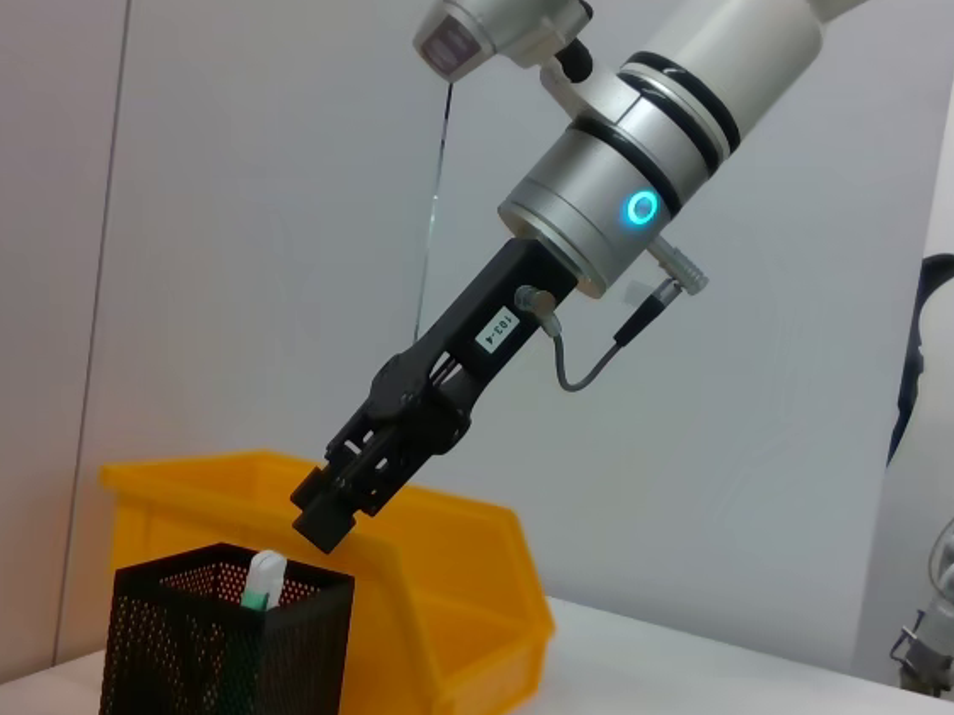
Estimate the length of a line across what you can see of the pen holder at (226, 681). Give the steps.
Actual size ≈ 9.7 cm
Edges: (106, 658), (340, 686)
Apparent size = √((340 - 106)² + (686 - 658)²) = 236 px
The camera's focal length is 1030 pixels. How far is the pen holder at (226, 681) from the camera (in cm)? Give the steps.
Distance = focal length · actual size / apparent size = 1030 · 9.7 / 236 = 42.3 cm
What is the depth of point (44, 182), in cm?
54.0
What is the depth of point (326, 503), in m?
0.460
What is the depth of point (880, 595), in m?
2.427
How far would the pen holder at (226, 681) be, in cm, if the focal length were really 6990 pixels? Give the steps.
Distance = focal length · actual size / apparent size = 6990 · 9.7 / 236 = 287.3 cm
